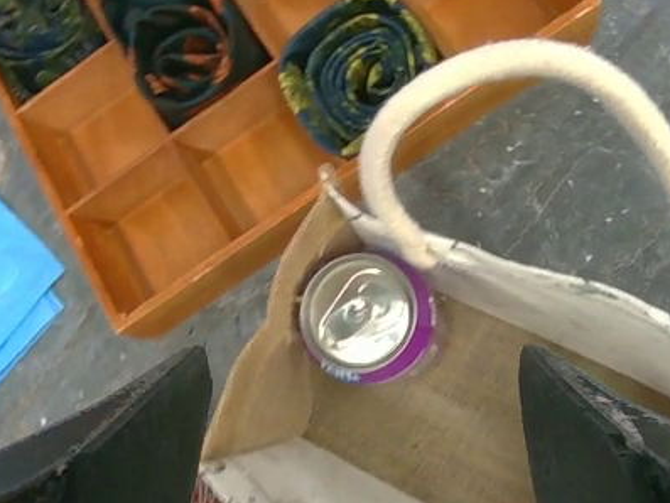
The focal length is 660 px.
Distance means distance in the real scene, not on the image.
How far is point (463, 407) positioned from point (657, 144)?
24.7 cm

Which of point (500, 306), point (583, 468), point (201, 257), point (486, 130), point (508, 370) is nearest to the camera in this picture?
point (583, 468)

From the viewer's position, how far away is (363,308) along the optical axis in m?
0.299

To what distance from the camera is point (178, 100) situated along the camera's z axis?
1.364 ft

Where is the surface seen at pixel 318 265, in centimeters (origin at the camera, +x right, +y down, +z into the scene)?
(-0.7, 0.7, 30.7)

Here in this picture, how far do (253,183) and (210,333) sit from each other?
10.4cm

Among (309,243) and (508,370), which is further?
(508,370)

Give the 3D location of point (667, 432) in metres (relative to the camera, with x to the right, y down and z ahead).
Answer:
(0.048, 0.026, 0.091)

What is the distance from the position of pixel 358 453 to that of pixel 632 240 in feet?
0.683

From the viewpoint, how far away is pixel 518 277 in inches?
10.26

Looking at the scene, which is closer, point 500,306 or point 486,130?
point 500,306

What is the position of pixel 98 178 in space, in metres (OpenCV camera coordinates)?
(-0.168, -0.052, 0.479)

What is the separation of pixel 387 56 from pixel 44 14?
23.0cm

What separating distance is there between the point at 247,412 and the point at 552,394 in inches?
7.60

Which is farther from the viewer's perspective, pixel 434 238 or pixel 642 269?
pixel 642 269

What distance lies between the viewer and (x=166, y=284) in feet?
1.475

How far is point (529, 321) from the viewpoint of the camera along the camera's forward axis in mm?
357

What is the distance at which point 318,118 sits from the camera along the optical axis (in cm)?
38.6

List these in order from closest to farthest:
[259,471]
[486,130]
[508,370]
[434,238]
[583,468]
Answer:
[583,468], [434,238], [259,471], [508,370], [486,130]

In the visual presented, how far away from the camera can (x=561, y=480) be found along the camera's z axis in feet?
0.369

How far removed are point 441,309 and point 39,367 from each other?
283 mm

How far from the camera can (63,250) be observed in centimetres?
47.9

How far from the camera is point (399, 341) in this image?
29.3 centimetres
